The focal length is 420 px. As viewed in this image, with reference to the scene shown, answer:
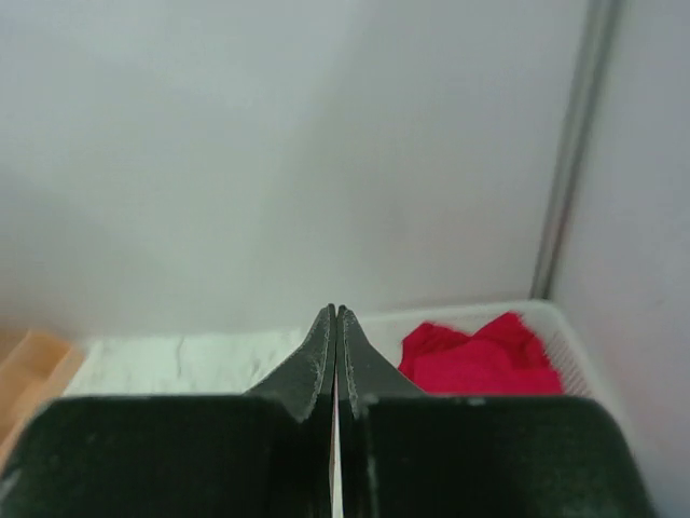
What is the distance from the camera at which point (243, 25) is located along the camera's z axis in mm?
473

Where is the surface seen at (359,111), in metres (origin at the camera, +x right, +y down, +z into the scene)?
(0.021, -0.188, 0.534)

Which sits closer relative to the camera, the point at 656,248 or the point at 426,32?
the point at 656,248

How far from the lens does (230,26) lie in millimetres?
474

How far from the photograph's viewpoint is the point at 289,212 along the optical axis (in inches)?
25.23

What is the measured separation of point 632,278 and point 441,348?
0.289 meters

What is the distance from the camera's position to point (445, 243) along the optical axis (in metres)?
0.665

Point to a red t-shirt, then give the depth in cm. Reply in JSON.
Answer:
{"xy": [480, 356], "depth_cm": 64.2}

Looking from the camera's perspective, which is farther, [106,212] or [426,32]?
[106,212]

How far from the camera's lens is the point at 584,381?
0.555 metres

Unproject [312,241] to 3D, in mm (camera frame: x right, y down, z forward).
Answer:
(-50, -30, 677)

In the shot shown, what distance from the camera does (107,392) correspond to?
0.768 m

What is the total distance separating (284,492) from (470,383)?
0.623 metres

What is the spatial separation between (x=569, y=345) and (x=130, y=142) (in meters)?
0.675

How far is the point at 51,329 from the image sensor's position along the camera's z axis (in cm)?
86.2

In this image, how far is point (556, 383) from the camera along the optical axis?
23.62 inches

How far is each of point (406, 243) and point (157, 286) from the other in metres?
0.453

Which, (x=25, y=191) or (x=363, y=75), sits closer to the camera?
(x=363, y=75)
